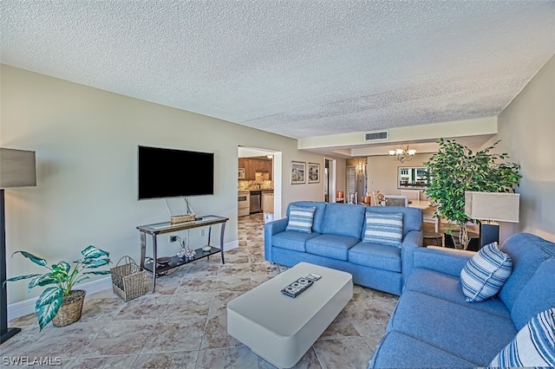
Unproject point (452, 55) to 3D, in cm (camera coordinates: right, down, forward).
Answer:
(149, -111, 204)

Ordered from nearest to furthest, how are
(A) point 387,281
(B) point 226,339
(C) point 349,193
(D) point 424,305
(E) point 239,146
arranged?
(D) point 424,305
(B) point 226,339
(A) point 387,281
(E) point 239,146
(C) point 349,193

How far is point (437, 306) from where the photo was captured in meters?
1.60

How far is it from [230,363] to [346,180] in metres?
9.80

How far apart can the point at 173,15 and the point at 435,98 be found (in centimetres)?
314

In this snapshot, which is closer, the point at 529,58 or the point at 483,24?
the point at 483,24

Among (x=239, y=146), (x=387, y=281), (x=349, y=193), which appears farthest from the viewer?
(x=349, y=193)

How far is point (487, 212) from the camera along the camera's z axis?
7.39 feet

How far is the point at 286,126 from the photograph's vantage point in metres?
4.80

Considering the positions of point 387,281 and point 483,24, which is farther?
point 387,281

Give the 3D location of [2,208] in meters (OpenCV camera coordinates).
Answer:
(-2.39, 0.21, 2.07)

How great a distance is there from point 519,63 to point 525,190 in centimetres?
136

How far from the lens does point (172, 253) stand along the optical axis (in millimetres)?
3633

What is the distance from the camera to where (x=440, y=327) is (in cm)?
138

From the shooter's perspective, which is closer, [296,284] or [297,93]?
[296,284]

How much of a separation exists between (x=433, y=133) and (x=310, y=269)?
372 cm

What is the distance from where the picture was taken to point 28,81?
2412mm

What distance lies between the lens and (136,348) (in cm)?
191

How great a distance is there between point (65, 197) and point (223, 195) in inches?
86.8

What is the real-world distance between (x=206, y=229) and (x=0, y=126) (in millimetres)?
2680

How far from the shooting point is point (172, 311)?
8.04 ft

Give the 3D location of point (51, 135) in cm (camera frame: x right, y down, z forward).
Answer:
(-243, -53, 256)

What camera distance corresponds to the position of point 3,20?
5.34 feet
